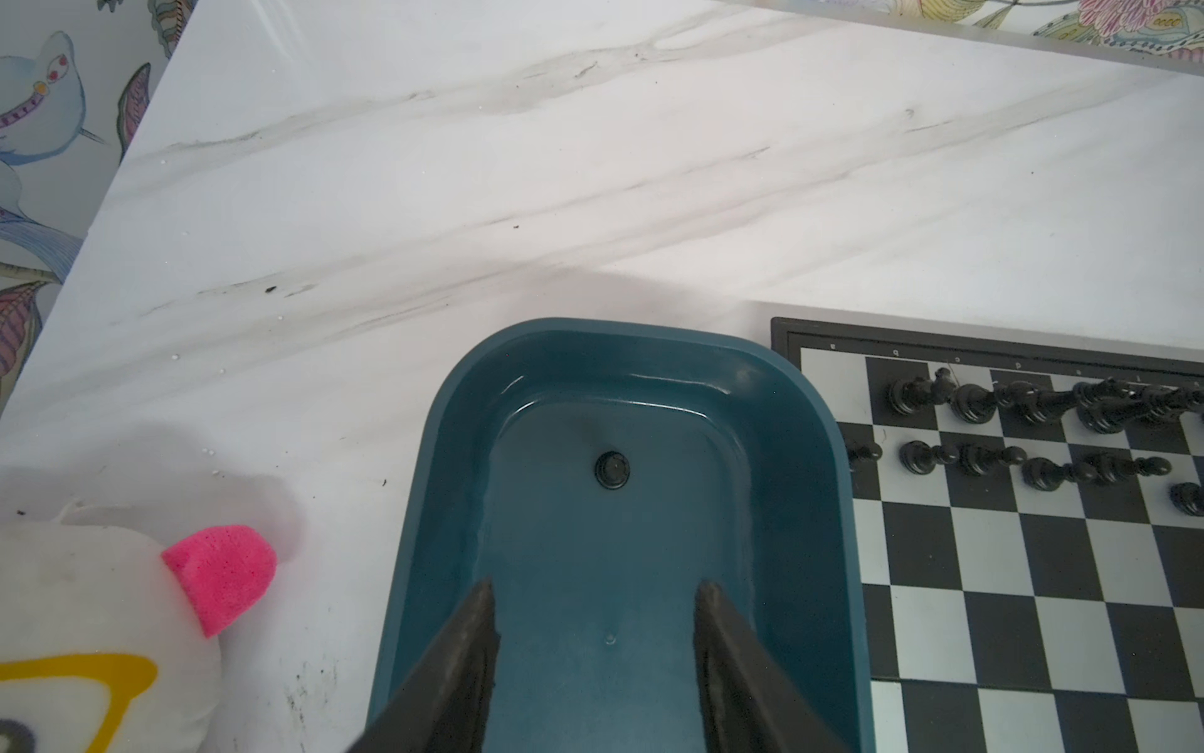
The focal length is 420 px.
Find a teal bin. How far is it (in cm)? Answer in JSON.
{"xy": [807, 521], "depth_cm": 17.7}
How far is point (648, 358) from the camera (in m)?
0.189
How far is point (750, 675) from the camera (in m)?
0.066
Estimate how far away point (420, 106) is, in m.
0.278
